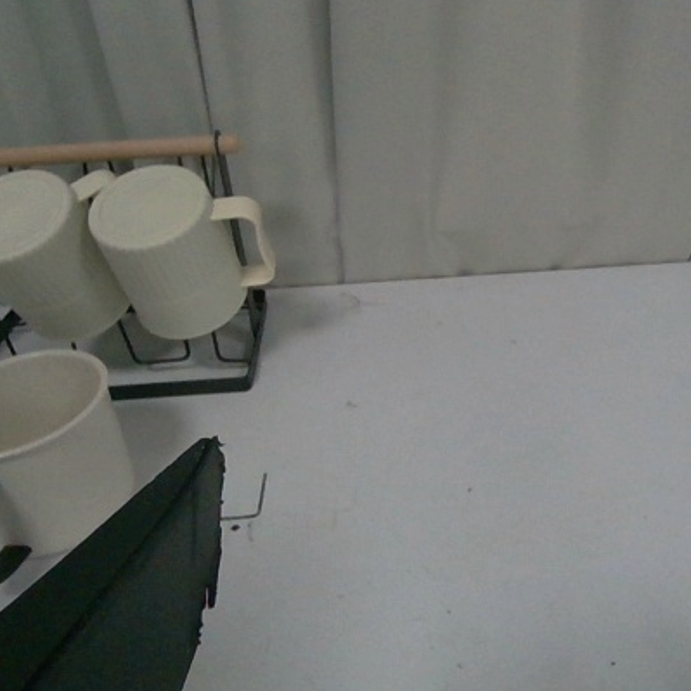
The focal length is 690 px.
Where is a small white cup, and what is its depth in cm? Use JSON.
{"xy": [21, 234], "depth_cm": 42.1}
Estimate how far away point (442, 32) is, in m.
0.509
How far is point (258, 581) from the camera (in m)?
0.384
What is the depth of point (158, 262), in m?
0.425
